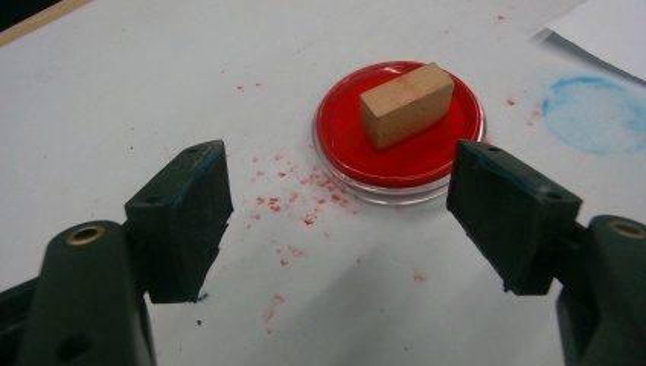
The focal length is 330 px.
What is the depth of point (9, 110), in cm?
24.0
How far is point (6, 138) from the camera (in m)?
0.222
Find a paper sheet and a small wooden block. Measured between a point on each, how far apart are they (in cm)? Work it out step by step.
Paper sheet: pixel (602, 26), depth ~ 18.1 cm
Small wooden block: pixel (407, 102), depth ~ 12.9 cm
Gap in the image plane ~ 13.3 cm
Depth gap = 18.1 - 12.9 = 5.2 cm
Total distance = sqrt(gap in the image plane**2 + depth gap**2) = sqrt(13.3**2 + 5.2**2) = 14.3 cm
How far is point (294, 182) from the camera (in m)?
0.163
